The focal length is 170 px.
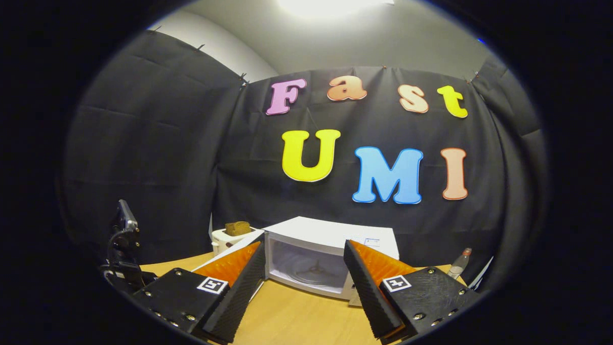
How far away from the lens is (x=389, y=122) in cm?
71.0

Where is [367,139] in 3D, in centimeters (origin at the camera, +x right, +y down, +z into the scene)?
(30.4, -18.6, 74.5)

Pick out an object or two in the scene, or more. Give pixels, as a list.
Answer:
- microwave (328, 254)

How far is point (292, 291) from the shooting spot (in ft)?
1.336

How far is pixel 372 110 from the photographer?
75.0cm

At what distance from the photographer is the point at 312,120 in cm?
87.3

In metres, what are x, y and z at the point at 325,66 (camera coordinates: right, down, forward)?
(0.298, -1.804, 1.926)

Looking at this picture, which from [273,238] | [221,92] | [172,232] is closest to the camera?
[273,238]

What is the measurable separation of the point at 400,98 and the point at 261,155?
89.5 cm

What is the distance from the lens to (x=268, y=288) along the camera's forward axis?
0.411 m

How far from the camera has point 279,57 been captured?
5.988 ft

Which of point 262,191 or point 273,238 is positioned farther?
point 262,191

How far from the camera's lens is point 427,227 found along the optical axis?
0.572 metres

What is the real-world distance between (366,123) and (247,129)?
764mm

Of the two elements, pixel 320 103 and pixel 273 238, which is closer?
pixel 273 238

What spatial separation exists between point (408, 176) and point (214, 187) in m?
1.149

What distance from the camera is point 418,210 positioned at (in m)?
0.608

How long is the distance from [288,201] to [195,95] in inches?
45.76
